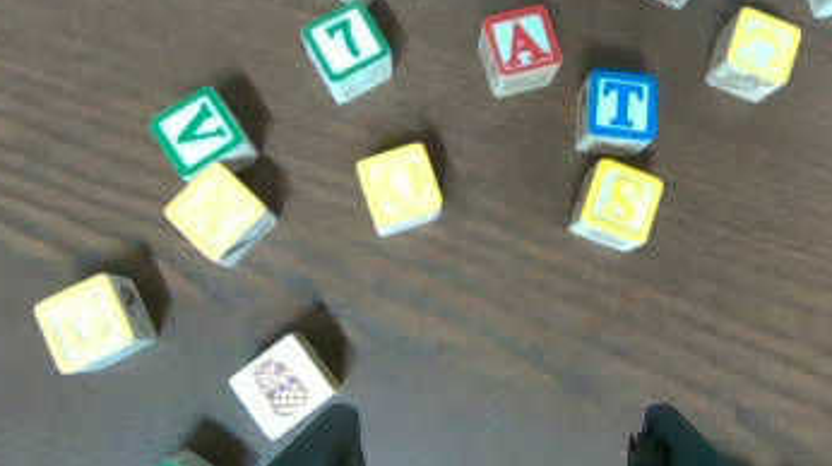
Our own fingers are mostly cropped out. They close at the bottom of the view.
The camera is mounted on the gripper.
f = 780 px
Is the gripper lined up with the green cube at (200, 133) to within 50 mm? (yes/no)

no

State whether the plain yellowish cube at (222, 217) appears left or right of the gripper.

left

For this image, determine the depth of the green cube at (200, 133). Roughly is fine.

324 mm

